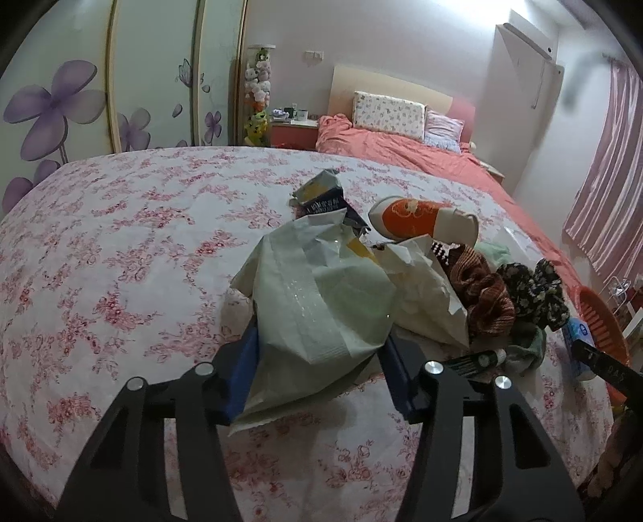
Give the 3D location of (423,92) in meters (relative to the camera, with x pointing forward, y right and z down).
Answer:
(1.754, 0.959, -1.584)

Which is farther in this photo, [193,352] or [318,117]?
[318,117]

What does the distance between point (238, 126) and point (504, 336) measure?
8.153 feet

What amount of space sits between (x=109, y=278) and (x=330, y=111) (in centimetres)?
225.0

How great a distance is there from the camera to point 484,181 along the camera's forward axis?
4.822 ft

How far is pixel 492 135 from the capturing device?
200.0 centimetres

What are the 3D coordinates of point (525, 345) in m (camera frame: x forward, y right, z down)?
(0.142, 0.168, 0.068)

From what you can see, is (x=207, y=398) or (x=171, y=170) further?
(x=171, y=170)

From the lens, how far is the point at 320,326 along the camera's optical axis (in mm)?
94

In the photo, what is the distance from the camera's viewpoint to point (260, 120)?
1.86 meters

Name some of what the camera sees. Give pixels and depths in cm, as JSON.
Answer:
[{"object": "floral bench", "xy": [121, 248], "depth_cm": 18.9}, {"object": "pale green plastic wrapper", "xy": [321, 297], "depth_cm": 10.9}, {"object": "torn dark packet", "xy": [325, 200], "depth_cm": 24.3}]

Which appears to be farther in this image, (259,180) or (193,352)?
(259,180)

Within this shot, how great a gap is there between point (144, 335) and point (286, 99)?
2381 mm

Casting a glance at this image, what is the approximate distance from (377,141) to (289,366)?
71.42 inches

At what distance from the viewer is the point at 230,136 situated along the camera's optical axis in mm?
1999

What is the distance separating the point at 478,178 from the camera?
1.47 metres

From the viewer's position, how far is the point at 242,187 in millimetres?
300

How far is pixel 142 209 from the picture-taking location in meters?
0.24
